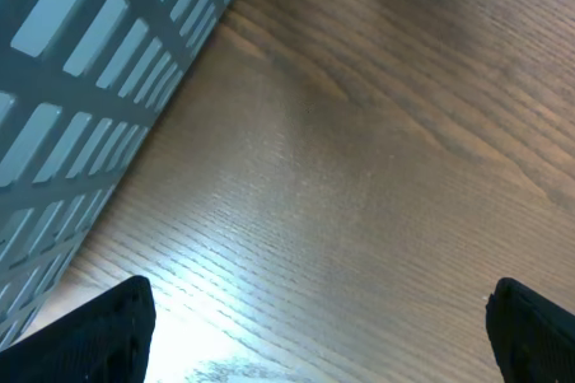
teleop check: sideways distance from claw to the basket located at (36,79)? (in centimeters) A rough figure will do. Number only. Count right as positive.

-7

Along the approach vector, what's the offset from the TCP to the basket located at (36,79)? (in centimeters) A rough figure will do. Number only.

3

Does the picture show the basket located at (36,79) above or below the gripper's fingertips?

above

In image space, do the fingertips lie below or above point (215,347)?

above

